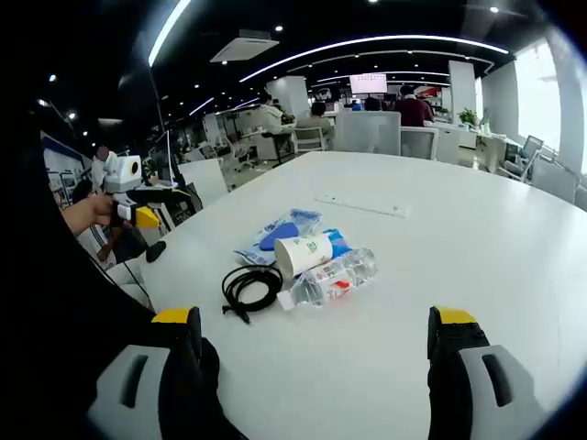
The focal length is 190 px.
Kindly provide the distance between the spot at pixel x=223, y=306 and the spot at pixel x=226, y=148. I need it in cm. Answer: 554.6
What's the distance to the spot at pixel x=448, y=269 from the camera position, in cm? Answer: 31.7
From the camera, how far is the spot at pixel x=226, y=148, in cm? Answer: 484.8
